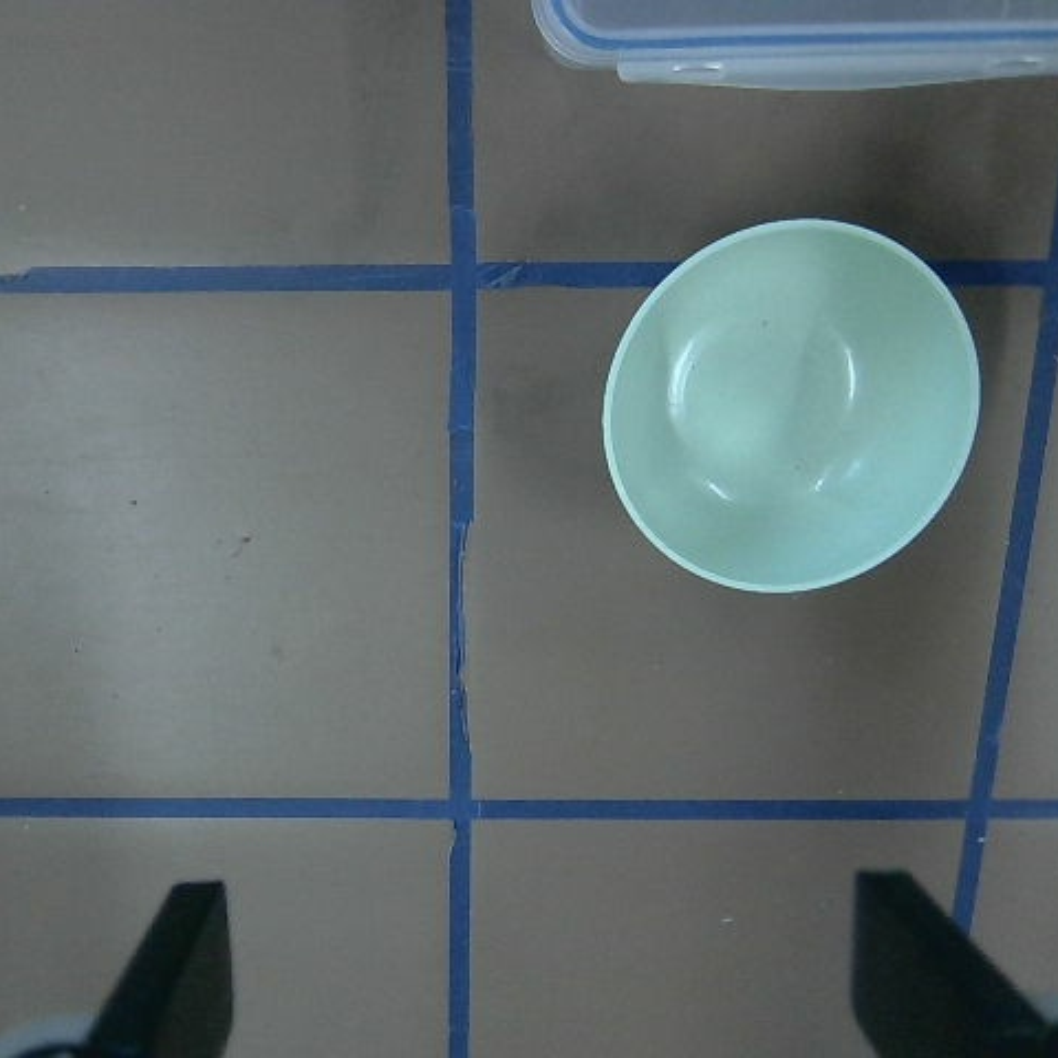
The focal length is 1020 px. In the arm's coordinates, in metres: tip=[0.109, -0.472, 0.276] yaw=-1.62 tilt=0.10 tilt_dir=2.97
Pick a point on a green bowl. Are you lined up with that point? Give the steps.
Green bowl: pixel (790, 419)
Going straight down, the gripper lands at: (499, 531)
Gap right in the picture ≈ 0.120 m
Gap up in the picture ≈ 0.046 m
Picture right, in the arm's axes = (cos(yaw), sin(yaw)) = (cos(-1.62), sin(-1.62)) = (-0.049, -0.999)
Picture up, in the arm's axes = (-sin(yaw), cos(yaw)) = (0.999, -0.049)
Move = gap right · picture right + gap up · picture up = 0.120 · (-0.049, -0.999) + 0.046 · (0.999, -0.049) = (0.040, -0.122) m
Target = tip + move = (0.109, -0.472) + (0.040, -0.122) = (0.149, -0.594) m
Distance to move = √(0.040² + (-0.122)²) = 0.128 m
Lined up (within 0.02 m)? 0.128 ≥ 0.02, so no
